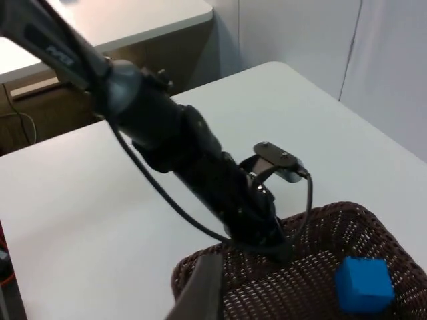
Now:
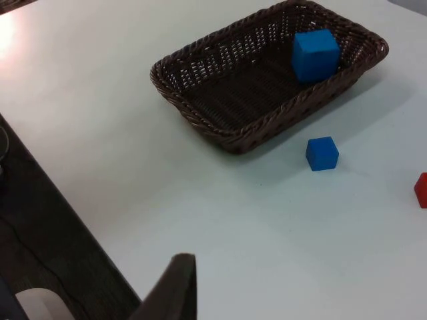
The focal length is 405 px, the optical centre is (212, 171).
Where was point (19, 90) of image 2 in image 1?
[44, 256]
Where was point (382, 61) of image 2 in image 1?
out of view
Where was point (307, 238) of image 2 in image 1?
out of view
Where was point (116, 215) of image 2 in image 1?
out of view
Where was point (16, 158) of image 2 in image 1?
hidden
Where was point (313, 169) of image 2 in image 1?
out of view
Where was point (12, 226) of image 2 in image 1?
hidden
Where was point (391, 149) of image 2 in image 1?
out of view
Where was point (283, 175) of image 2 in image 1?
out of view
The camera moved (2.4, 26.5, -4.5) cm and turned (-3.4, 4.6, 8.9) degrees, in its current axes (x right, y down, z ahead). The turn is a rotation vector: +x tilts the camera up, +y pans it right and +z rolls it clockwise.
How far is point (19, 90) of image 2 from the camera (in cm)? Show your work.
In image 1: (44, 256)
Lens distortion: small
Without the rotation = (44, 256) rotated by (3.4, -4.6, -8.9) degrees = (21, 262)
Parallax in y = 262 - 90 = 172 px
Pixels from centre = 262 - 171 = 91 px
Depth = (focal length · move down - pixels from centre · move ahead) / parallax = (405 · 26.5 - 91 · (-4.5)) / 172 = (10732.5 - (-409.5)) / 172 = 11142 / 172 = 64.8 cm
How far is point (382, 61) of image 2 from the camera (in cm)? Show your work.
In image 1: out of view, so can't triangulate
Estimated depth ≈ 65.0 cm
